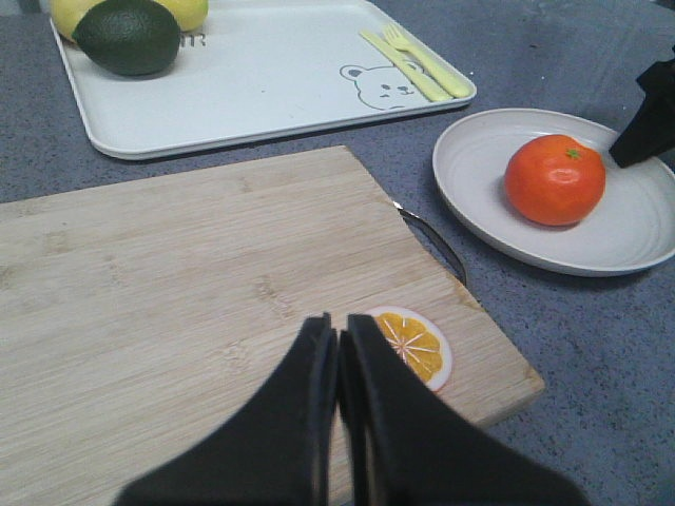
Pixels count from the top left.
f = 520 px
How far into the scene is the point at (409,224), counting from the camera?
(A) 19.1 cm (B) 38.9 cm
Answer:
B
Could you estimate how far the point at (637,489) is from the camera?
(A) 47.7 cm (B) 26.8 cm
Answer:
B
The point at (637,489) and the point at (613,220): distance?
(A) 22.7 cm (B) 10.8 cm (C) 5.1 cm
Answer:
A
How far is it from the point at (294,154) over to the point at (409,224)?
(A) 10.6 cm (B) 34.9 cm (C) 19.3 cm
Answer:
A
